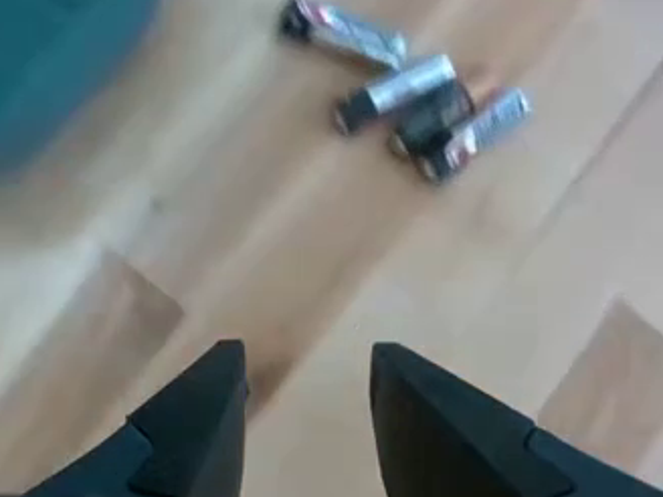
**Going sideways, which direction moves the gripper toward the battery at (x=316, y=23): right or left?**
right

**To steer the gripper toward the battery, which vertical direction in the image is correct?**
up

